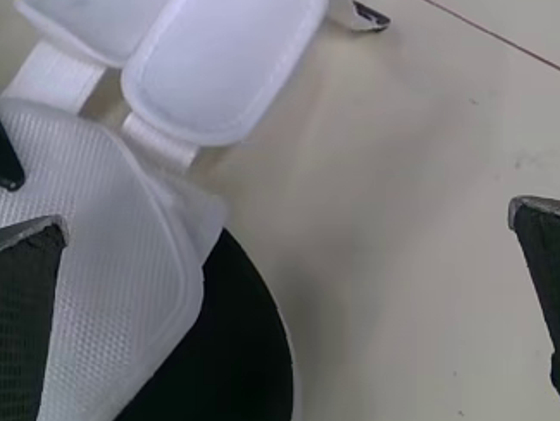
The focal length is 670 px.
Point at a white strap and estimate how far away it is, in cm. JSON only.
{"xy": [56, 76], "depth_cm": 21.2}
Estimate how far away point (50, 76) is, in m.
0.212
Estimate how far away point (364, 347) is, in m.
0.214
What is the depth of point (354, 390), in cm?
20.5
